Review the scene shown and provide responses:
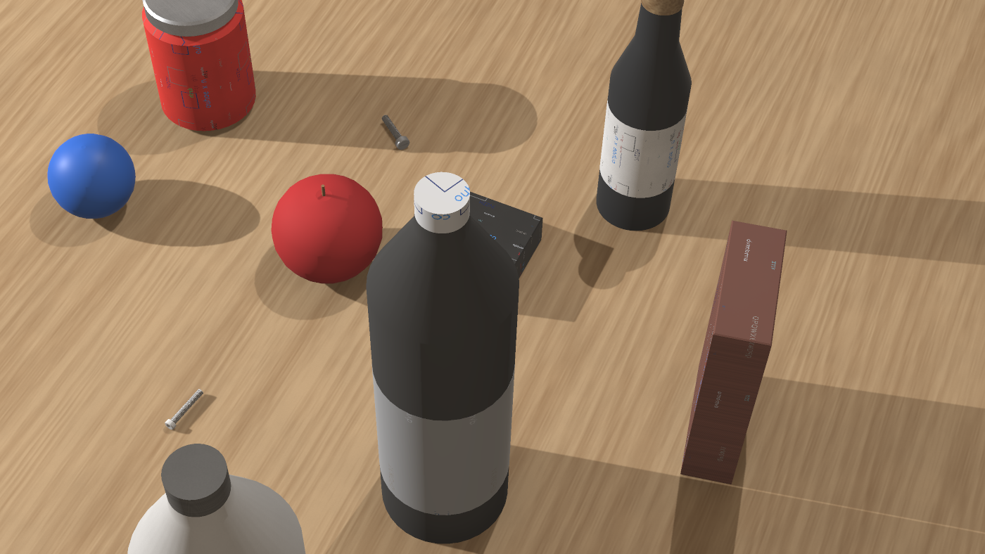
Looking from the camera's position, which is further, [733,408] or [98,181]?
[98,181]

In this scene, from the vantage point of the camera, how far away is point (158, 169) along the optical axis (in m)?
1.214

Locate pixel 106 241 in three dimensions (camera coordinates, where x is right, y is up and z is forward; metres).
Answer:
(-0.303, 0.028, 1.166)

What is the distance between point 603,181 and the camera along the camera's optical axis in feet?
3.823

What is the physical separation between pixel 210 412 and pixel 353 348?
0.116 metres

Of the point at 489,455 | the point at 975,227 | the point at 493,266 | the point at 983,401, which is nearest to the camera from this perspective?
the point at 493,266

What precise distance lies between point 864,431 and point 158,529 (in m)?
0.562

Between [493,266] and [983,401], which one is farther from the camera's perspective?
[983,401]

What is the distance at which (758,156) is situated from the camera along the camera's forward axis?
1237 mm

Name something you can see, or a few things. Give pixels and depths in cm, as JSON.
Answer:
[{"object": "box", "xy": [734, 351], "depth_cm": 92.1}, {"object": "bolt", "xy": [399, 139], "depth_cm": 122.5}]

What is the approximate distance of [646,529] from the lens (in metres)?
1.019

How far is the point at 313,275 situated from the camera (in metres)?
1.107

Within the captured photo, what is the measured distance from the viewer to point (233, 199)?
3.923 ft

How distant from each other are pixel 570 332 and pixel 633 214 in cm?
11.5

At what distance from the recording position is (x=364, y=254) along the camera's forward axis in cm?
110.7

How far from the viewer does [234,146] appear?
4.040 ft

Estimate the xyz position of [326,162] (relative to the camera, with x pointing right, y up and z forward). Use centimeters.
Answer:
(-13.7, 9.5, 122.3)

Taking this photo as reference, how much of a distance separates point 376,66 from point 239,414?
14.55 inches
